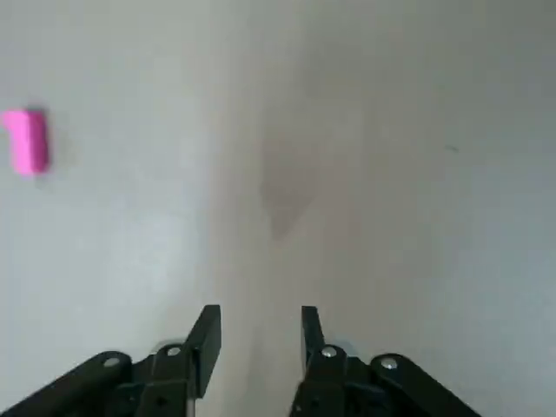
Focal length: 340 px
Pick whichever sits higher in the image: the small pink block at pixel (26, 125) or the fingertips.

the small pink block at pixel (26, 125)

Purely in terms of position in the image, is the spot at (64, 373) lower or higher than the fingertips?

lower

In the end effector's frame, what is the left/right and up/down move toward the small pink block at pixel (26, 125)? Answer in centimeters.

left by 14.0 centimeters / up by 9.6 centimeters

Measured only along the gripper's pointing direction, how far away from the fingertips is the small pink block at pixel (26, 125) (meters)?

0.048 meters

